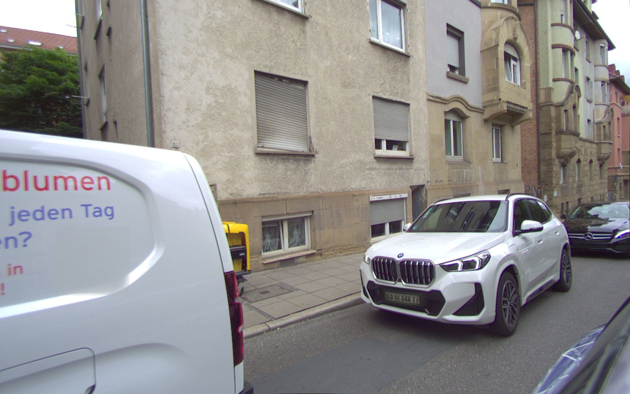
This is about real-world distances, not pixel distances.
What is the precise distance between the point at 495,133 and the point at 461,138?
10.1 ft

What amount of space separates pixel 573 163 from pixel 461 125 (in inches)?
586

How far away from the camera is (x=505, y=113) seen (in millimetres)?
15107

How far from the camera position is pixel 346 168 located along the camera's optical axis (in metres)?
8.61

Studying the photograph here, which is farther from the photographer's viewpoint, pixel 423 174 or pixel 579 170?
pixel 579 170

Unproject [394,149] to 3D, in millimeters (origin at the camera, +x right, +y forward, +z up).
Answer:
(2610, 10142, 1297)

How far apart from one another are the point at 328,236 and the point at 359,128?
3010mm

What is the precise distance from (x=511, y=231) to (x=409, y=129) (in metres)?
6.87

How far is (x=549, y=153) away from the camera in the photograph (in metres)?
19.9

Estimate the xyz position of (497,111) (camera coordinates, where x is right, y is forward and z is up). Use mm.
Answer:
(7820, 13614, 3305)

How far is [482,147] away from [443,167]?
3402mm

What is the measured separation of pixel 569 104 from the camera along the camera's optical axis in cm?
2018

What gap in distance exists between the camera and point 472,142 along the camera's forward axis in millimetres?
13188

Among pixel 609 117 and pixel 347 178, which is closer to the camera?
pixel 347 178

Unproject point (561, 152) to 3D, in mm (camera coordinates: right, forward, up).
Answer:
(15595, 20260, 2415)

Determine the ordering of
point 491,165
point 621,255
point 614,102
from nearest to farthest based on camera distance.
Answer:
point 621,255
point 491,165
point 614,102

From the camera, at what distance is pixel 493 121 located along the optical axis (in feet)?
47.7

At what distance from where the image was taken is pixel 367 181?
9115 millimetres

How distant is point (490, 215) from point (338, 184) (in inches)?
140

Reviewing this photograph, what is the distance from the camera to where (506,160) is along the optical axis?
15670 millimetres

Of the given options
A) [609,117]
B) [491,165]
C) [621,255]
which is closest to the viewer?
[621,255]

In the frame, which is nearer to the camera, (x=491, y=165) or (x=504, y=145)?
(x=491, y=165)

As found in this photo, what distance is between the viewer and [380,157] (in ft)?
31.0
